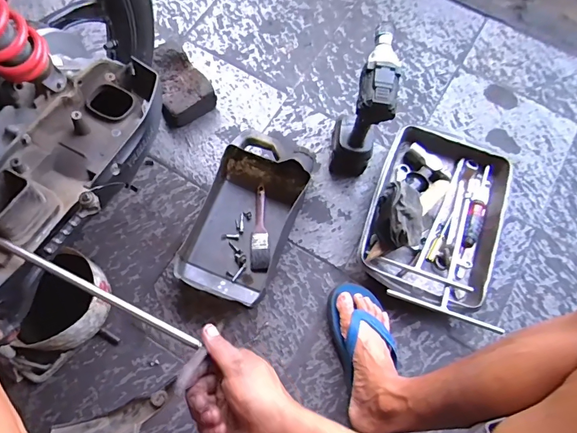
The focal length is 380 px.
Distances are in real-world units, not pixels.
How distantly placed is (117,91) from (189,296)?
38.8 cm

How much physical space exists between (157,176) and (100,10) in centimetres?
30.8

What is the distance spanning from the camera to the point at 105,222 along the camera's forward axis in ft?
2.439

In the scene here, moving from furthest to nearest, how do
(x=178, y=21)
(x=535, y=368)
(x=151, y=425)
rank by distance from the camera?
(x=178, y=21) > (x=151, y=425) > (x=535, y=368)

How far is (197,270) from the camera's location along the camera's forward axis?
721 millimetres

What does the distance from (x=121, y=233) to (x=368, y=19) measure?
77.8 centimetres

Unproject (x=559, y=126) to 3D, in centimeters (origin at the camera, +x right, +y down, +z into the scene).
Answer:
(60.6, -20.1, 91.7)

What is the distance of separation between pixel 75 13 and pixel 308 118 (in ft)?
1.564

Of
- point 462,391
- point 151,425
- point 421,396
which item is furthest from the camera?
point 151,425

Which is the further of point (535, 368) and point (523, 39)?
point (523, 39)

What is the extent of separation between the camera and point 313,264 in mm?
754

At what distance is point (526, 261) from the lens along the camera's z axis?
0.790 m

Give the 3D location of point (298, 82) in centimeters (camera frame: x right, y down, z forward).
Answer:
(2.0, -30.9, 90.0)

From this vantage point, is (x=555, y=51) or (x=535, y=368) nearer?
(x=535, y=368)

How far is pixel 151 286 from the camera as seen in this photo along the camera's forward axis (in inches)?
27.96

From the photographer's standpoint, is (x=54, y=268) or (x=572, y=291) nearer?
(x=54, y=268)

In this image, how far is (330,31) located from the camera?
960 millimetres

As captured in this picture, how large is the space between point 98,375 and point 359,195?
1.993 feet

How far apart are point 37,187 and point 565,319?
1.952ft

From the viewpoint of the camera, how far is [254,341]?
0.696m

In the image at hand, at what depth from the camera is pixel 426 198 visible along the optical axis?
2.621 ft

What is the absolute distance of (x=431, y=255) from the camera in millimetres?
763

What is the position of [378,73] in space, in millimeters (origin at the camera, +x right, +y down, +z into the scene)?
(139, -223, 618)
